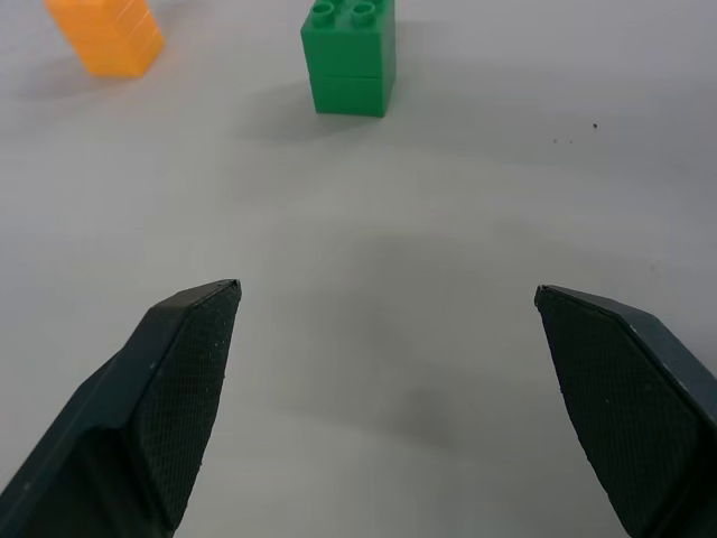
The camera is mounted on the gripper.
Operator: From this vantage point, how far off is the spot at (165,447)? Use cm.
Robot: approx. 6.4 cm
Operator: nearer the camera? the spot at (341,66) or the spot at (75,20)
Robot: the spot at (341,66)
Operator: In this photo, does the spot at (100,415) lie less than 10 cm from the point the shot was taken from? (yes/no)
Robot: yes
Operator: Out of the spot at (557,352) and the spot at (175,427), which one is the farther away?
Robot: the spot at (557,352)
Operator: Let me know the depth of the spot at (616,319). Use cm.
Robot: approx. 7.4 cm
Operator: How far off is the spot at (75,20) from the spot at (165,447)? Use cm.
Robot: approx. 22.6 cm
